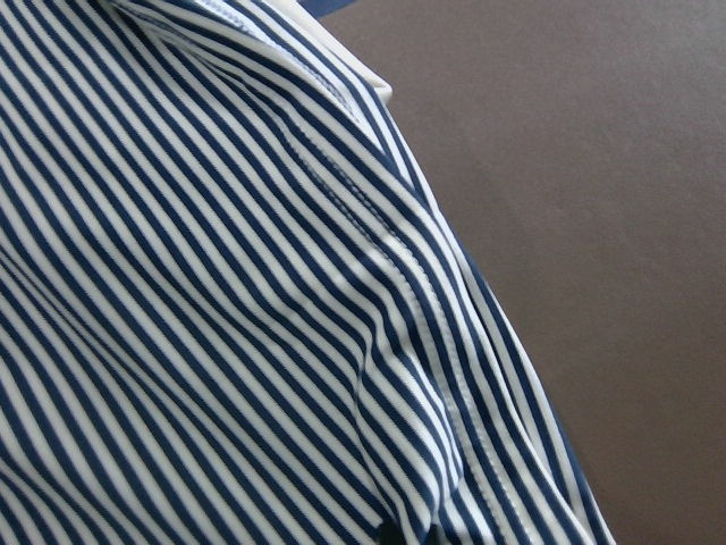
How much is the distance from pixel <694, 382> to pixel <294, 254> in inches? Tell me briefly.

About 5.3 inches.

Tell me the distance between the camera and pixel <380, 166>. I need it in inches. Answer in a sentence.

It's about 6.6 inches away.

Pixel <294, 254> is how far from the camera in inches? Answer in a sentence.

That's 6.6 inches.

